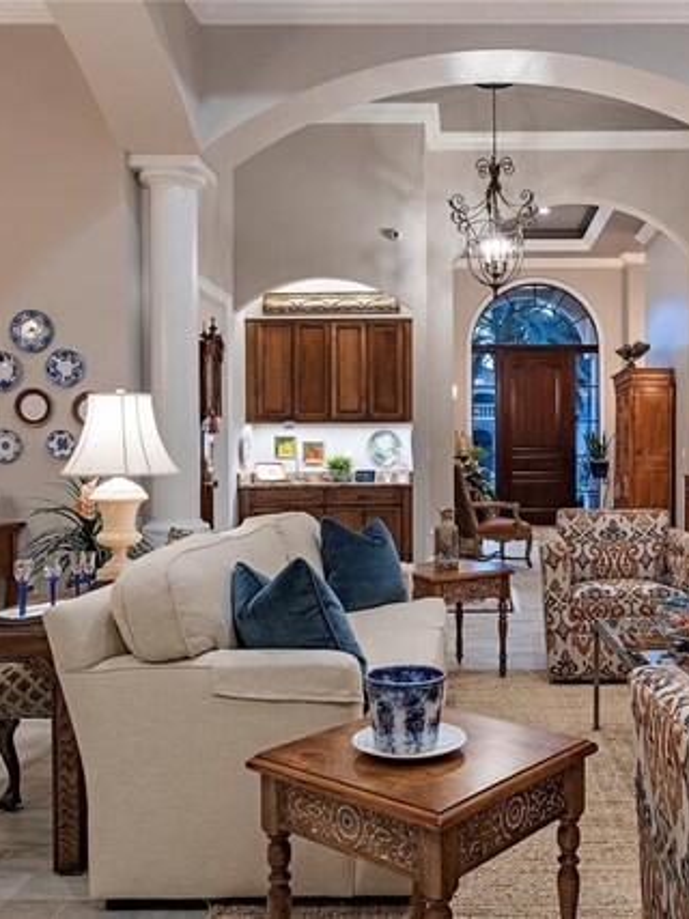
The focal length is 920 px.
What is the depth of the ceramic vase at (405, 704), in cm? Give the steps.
Opposite edges: (405, 664), (405, 755)
Real span ≈ 18.1 cm
Span in pixels = 755 - 664 = 91 px
Depth = focal length · real span / span in pixels = 920 · 18.1 / 91 = 183.0 cm
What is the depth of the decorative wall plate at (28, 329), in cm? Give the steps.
Opposite edges: (8, 332), (54, 332)
Real span ≈ 27.3 cm
Span in pixels = 54 - 8 = 46 px
Depth = focal length · real span / span in pixels = 920 · 27.3 / 46 = 546.0 cm
